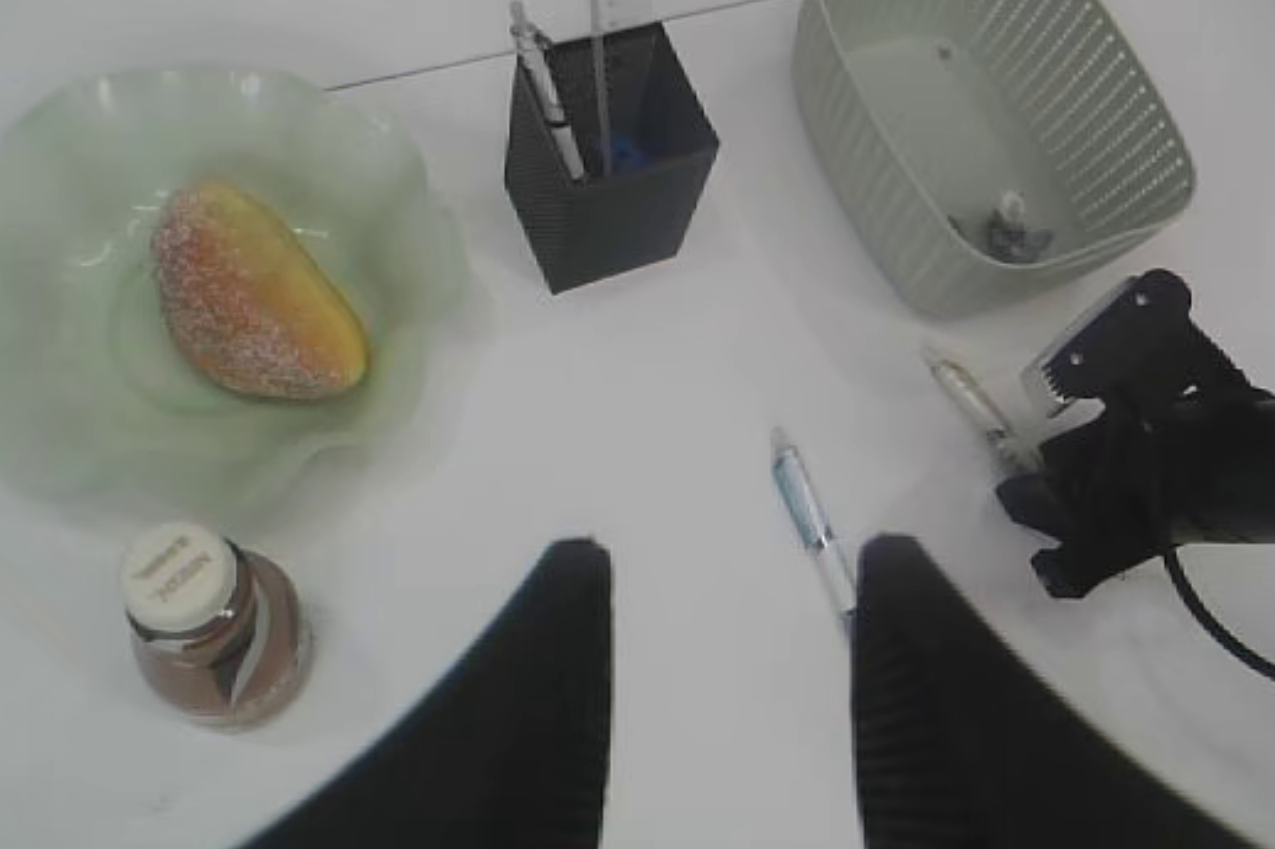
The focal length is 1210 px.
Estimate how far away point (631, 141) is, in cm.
63.2
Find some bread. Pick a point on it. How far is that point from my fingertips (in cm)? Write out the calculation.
Where the fingertips would meet: pixel (738, 625), depth ≈ 12.0 cm
Bread: pixel (254, 311), depth ≈ 51.7 cm
Forward = object depth - fingertip depth = 51.7 - 12.0 = 39.7 cm
Right of the fingertips ≈ -19.8 cm
Down from the fingertips ≈ -3.0 cm
Total distance = √(forward² + right² + down²) = √(39.7² + (-19.8)² + (-3.0)²) = 44.5 cm
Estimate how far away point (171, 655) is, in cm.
39.7
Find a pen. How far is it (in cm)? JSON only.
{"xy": [818, 537], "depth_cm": 58.6}
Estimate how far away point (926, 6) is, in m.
0.73
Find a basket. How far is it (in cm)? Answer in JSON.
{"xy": [966, 75], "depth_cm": 74.4}
